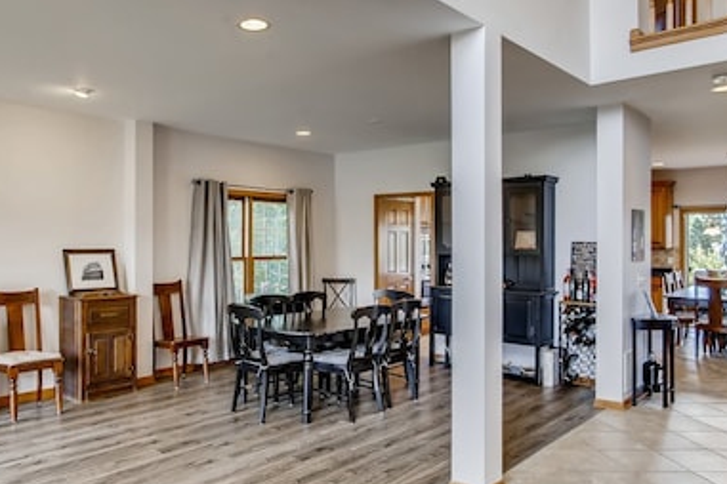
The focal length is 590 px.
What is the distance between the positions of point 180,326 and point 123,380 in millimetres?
1102

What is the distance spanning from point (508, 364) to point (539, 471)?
284 cm

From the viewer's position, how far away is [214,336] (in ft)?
21.9

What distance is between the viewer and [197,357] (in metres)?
6.42

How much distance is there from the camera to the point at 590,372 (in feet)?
20.3

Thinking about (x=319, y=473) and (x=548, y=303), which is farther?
(x=548, y=303)

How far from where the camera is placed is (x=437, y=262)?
22.5ft

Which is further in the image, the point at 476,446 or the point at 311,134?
the point at 311,134

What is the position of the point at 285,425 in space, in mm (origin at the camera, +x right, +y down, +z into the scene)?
(-620, 1426, 4533)

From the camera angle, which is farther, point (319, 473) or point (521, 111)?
point (521, 111)

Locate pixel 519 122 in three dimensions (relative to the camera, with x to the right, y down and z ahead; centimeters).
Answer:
(153, -119, 608)

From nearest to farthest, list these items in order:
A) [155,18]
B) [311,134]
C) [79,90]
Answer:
[155,18]
[79,90]
[311,134]

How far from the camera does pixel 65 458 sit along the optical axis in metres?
3.71

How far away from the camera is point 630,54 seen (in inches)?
180

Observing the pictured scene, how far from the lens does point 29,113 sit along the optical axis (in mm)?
5062

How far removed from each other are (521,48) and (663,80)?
1.54m

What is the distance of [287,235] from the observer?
25.2 feet

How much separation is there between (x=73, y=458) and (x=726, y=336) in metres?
7.83

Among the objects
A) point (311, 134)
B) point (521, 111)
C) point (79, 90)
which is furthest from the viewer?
point (311, 134)

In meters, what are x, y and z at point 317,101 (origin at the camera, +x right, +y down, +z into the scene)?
(-0.41, -1.22, 5.08)

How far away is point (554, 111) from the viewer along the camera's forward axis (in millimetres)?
5602

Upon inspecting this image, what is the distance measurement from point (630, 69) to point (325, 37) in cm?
247

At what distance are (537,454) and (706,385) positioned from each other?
3161mm
